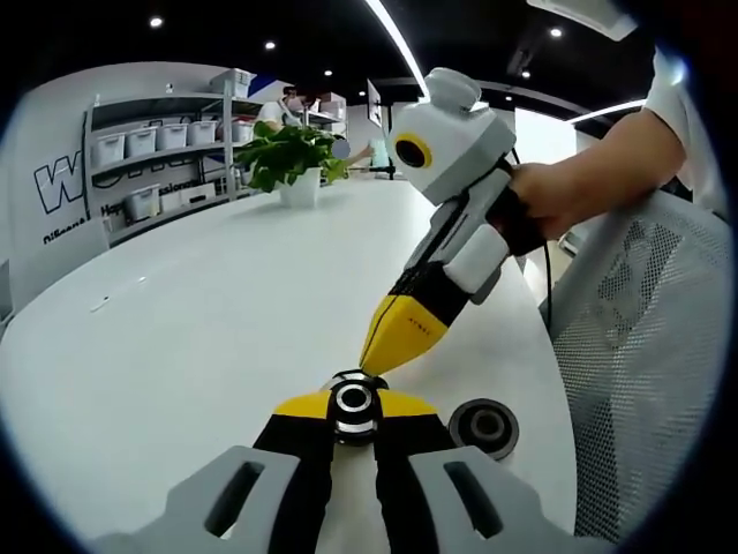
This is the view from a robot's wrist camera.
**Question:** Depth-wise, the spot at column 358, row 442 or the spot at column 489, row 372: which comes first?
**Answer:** The spot at column 358, row 442

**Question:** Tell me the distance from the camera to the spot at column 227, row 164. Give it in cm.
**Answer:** About 188.5 centimetres

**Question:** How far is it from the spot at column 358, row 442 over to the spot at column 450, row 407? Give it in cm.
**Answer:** About 6.2 centimetres

